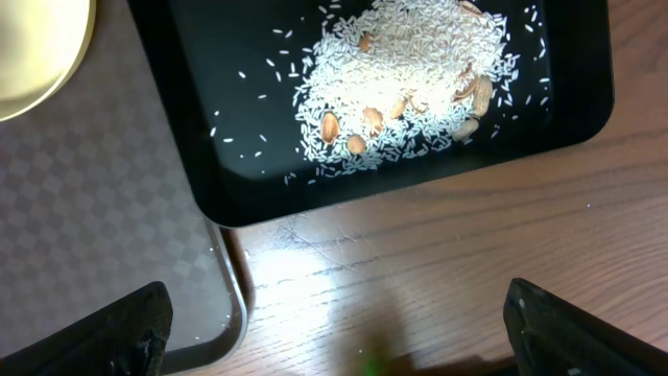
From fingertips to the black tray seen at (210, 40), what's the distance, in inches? 8.2
